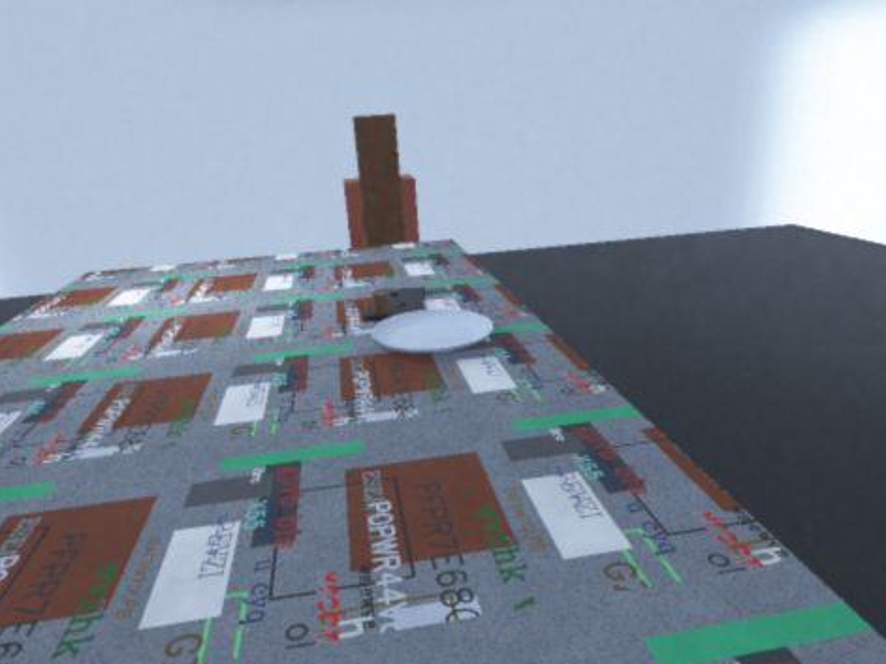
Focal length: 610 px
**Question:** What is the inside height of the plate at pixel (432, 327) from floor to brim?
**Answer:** 1.5 cm

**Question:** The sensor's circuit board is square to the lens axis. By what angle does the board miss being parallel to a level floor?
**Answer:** 71°

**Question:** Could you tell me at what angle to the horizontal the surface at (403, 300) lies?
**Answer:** 0°

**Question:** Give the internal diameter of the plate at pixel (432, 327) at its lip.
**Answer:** 19.4 cm

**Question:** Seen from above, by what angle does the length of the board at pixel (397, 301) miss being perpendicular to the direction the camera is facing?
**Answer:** 89°

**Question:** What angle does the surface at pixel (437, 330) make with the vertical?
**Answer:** 89°

